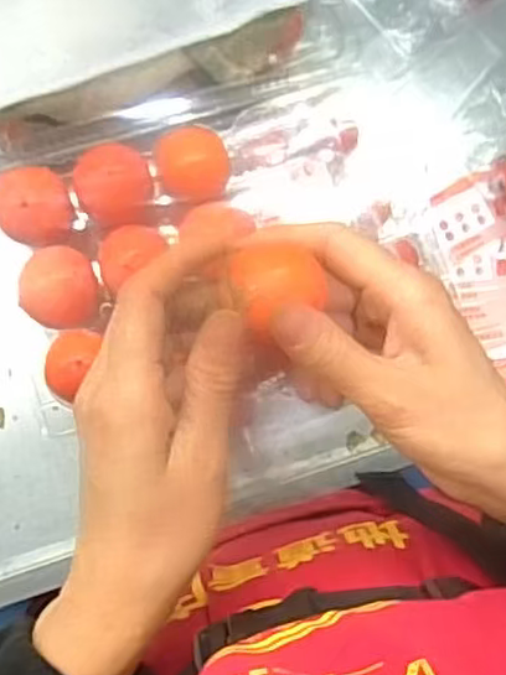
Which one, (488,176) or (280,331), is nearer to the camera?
(280,331)

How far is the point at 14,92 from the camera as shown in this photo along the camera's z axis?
0.459 metres

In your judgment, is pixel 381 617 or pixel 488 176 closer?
pixel 381 617

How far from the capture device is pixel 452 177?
0.611 meters

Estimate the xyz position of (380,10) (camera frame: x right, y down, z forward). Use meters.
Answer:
(0.091, -0.230, 0.608)

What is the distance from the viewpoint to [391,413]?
321 millimetres

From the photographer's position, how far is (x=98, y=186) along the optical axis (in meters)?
0.446

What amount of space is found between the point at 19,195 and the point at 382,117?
294mm

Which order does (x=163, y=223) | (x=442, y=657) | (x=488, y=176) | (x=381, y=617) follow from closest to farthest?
(x=442, y=657), (x=381, y=617), (x=163, y=223), (x=488, y=176)

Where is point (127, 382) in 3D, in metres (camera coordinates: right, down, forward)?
(-0.047, 0.018, 0.314)

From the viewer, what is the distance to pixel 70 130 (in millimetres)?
494

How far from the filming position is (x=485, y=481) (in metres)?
0.323

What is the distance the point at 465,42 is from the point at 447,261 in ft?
0.546

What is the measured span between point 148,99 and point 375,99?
0.642ft

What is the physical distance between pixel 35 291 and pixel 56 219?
1.61 inches

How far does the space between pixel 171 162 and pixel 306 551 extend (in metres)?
0.217

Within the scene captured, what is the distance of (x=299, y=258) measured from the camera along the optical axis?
34.2 cm

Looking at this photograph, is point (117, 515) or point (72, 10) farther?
point (72, 10)

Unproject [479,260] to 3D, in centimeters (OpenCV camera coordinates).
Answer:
(16.6, -5.5, 60.0)

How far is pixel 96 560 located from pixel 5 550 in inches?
10.47

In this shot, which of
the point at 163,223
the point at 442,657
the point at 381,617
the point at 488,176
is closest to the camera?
the point at 442,657

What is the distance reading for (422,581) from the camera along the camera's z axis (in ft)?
1.210

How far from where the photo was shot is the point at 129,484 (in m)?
0.311
